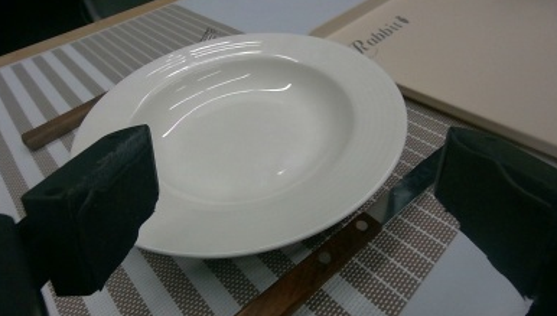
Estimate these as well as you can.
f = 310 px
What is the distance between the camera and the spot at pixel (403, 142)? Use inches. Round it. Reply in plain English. From the viewpoint of this photo, the spot at pixel (403, 142) is 7 inches away.
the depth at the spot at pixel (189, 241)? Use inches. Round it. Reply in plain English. From the lens, the spot at pixel (189, 241) is about 6 inches away.
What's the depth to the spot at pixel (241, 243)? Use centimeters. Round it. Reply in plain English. Along the camera's viewing axis, the spot at pixel (241, 243) is 14 centimeters out.
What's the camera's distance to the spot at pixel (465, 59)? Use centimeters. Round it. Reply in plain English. The camera sees the spot at pixel (465, 59) at a depth of 28 centimeters.
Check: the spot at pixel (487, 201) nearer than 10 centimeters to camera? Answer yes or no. Yes
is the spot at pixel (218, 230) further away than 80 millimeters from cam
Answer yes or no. Yes
